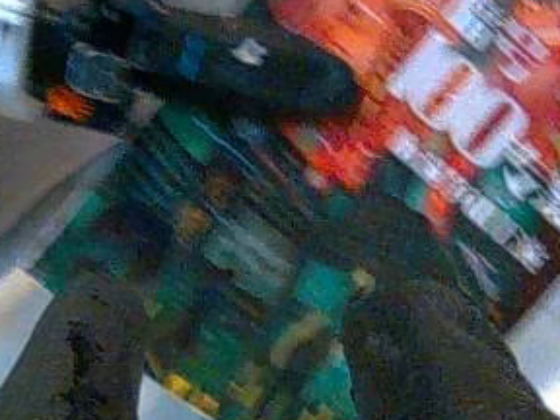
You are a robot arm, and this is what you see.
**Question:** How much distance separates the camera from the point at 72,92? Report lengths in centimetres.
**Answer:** 25.0 centimeters.

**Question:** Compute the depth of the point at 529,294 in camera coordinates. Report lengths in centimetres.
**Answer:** 28.1 centimeters.

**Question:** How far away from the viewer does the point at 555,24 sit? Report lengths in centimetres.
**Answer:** 27.7 centimeters.

